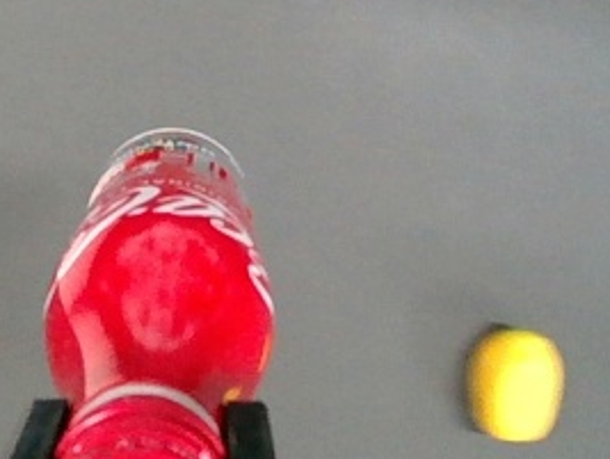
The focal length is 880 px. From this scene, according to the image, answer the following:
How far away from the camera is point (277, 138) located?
0.595 m

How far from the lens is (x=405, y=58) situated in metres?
0.598

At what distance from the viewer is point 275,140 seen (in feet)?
1.954

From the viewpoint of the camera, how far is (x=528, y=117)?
0.623 metres

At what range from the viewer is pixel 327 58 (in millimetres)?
589

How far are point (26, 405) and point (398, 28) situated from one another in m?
0.364

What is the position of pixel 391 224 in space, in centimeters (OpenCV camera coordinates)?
(5.8, -0.4, 62.3)

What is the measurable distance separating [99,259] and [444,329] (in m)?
0.499

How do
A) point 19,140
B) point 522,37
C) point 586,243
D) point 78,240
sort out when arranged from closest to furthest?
point 78,240
point 19,140
point 522,37
point 586,243

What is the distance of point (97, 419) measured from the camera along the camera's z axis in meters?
0.127

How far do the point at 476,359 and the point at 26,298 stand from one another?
318 millimetres

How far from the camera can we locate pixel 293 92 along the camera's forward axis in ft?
1.936

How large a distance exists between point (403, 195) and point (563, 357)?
170 mm

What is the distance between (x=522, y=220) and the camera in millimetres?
639

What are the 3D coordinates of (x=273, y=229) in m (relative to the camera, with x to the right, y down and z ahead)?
(-0.023, -0.001, 0.609)

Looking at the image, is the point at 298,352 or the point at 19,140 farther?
the point at 298,352

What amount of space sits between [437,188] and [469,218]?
1.24 inches

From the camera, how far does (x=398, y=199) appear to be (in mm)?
620

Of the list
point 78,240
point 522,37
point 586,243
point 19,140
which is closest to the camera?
point 78,240

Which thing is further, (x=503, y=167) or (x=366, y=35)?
(x=503, y=167)

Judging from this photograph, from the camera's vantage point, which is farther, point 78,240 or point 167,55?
point 167,55

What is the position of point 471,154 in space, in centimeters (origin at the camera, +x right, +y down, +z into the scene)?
(11.3, -5.3, 62.2)
